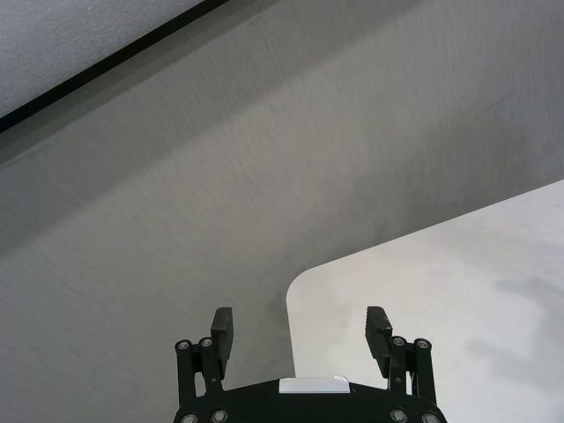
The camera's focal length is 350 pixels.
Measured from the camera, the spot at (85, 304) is 56.6 centimetres away.
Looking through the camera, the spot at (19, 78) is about 37.7 centimetres away.
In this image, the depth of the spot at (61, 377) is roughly 61.8 centimetres.
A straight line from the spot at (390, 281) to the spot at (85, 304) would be 48.8 centimetres long.
